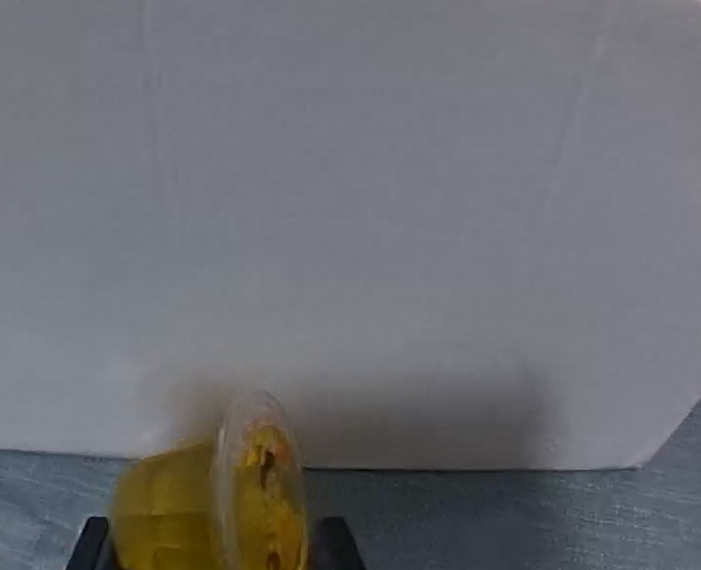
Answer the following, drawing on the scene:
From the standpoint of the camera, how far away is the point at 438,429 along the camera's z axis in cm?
12.8

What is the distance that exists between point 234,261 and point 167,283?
12 mm

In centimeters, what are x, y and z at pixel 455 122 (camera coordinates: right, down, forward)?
(1.5, -2.2, 7.8)

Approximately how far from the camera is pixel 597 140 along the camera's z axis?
3.19 inches

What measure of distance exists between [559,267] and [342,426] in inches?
2.25

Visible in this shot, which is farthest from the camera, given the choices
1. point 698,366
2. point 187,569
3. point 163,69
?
point 698,366

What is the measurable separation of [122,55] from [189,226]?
2.9cm

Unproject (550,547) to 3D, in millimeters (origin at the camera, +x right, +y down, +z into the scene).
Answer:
(53, 62, 132)

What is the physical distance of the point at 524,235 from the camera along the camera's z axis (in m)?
0.092

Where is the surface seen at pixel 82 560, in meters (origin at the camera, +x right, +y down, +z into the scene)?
(-0.046, 0.048, 0.087)

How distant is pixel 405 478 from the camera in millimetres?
141

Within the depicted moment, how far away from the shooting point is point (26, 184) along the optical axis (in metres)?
0.076

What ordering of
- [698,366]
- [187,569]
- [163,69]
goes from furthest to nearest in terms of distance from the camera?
[698,366] > [187,569] > [163,69]

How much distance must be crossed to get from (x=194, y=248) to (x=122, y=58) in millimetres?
32

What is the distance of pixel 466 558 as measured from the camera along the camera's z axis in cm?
12.7

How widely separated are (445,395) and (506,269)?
1.35 inches

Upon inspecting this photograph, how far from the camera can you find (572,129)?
0.261 ft

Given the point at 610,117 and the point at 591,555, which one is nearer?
the point at 610,117

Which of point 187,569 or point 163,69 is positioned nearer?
point 163,69

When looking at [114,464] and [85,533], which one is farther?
[114,464]

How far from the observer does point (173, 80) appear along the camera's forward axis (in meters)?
0.070

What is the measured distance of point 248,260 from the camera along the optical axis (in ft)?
0.300
